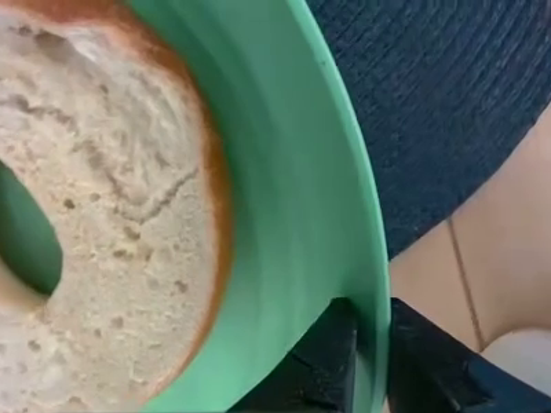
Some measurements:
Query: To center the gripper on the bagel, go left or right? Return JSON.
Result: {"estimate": "left"}
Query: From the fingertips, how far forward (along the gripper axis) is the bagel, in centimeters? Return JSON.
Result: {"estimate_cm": 1.8}
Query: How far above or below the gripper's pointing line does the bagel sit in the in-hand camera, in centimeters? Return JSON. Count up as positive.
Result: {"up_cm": 5.5}
